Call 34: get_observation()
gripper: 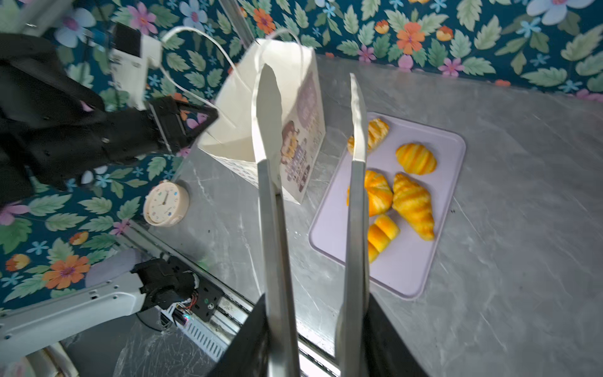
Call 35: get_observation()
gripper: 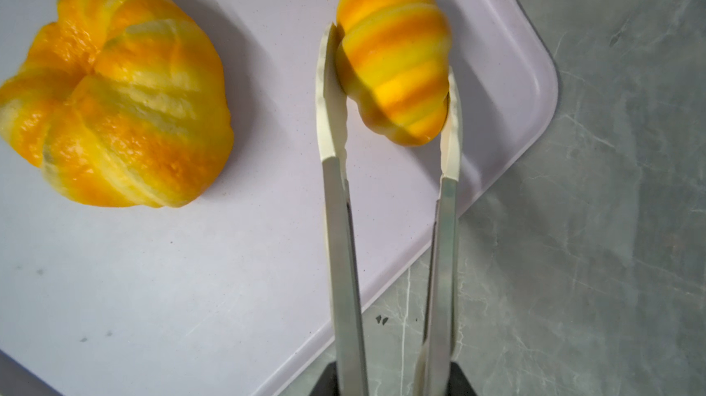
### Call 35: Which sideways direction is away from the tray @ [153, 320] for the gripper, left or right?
right

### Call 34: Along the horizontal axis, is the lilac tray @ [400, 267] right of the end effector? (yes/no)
yes

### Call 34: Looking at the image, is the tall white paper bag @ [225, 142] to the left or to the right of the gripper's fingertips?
left

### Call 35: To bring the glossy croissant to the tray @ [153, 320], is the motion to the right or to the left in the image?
left

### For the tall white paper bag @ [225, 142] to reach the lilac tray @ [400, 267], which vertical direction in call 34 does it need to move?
down

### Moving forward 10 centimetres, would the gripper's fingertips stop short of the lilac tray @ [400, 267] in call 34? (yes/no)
yes

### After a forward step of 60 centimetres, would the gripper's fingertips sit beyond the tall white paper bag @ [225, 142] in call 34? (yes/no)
yes

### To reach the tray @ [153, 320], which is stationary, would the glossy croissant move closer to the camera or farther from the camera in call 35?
farther

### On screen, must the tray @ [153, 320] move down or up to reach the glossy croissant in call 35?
up

